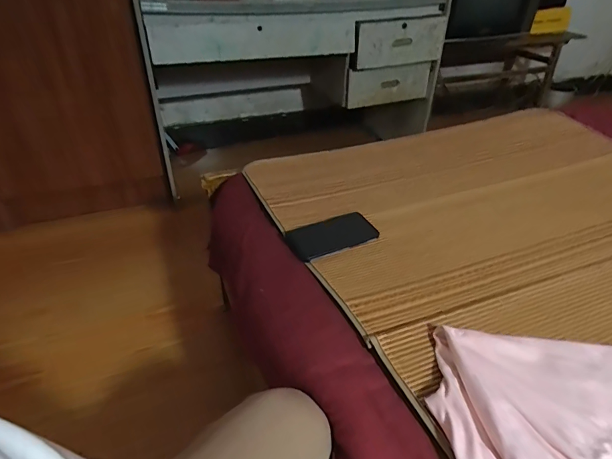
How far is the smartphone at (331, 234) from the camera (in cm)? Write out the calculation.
Opposite edges: (290, 249), (370, 222)
True size across the line of sight: about 15.5 cm
Size in the image = sqrt((370 - 290)^2 + (249 - 222)^2) = 84 px
Focal length: about 400 px
Depth = focal length * true size / size in the image = 400 * 15.5 / 84 = 73.8 cm
